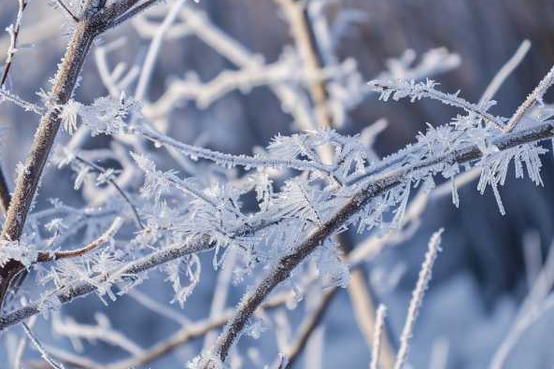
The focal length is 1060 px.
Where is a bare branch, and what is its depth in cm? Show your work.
Pixel: (86, 248)
Edge pixels: (38, 262), (121, 225)
Apparent size = sqrt((121 - 38)^2 + (262 - 225)^2) = 91 px
True size ≈ 4.3 cm
Depth = focal length * true size / apparent size = 1060 * 4.3 / 91 = 50.1 cm
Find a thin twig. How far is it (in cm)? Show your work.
Pixel: (115, 186)
Edge pixels: (78, 155), (144, 228)
Apparent size = sqrt((144 - 78)^2 + (228 - 155)^2) = 98 px
True size ≈ 5.1 cm
Depth = focal length * true size / apparent size = 1060 * 5.1 / 98 = 55.2 cm
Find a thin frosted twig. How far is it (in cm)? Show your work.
Pixel: (107, 276)
Edge pixels: (1, 322), (208, 238)
Apparent size = sqrt((208 - 1)^2 + (322 - 238)^2) = 223 px
True size ≈ 10.3 cm
Depth = focal length * true size / apparent size = 1060 * 10.3 / 223 = 49.0 cm
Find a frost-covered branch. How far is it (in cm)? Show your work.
Pixel: (435, 94)
Edge pixels: (371, 81), (503, 120)
Apparent size = sqrt((503 - 371)^2 + (120 - 81)^2) = 138 px
True size ≈ 6.1 cm
Depth = focal length * true size / apparent size = 1060 * 6.1 / 138 = 46.9 cm
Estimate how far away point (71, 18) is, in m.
0.493
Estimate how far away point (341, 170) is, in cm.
49.8
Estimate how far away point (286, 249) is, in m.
0.491
